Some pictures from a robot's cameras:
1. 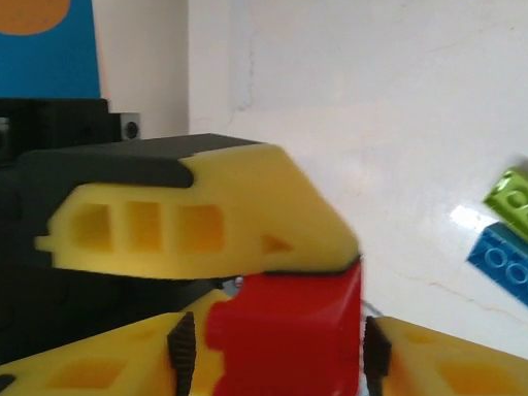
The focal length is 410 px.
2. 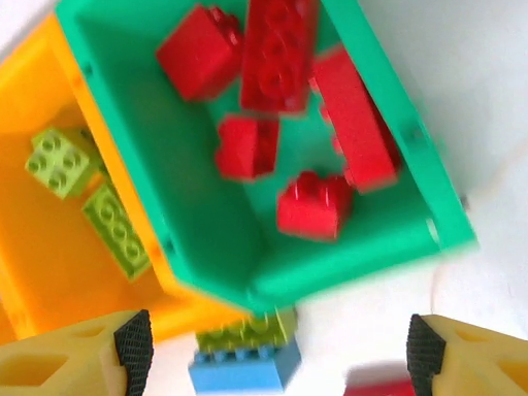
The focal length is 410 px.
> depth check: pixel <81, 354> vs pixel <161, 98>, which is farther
pixel <161, 98>
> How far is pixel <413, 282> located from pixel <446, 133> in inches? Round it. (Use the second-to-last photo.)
5
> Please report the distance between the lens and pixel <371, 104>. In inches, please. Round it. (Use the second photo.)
7
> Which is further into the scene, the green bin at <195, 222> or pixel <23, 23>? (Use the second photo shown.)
pixel <23, 23>
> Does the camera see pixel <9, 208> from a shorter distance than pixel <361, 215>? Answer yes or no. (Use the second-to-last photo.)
yes
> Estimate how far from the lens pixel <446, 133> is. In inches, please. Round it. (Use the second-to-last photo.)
12
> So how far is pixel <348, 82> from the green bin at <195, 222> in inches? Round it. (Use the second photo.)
4
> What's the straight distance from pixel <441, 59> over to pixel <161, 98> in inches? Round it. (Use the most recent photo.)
6
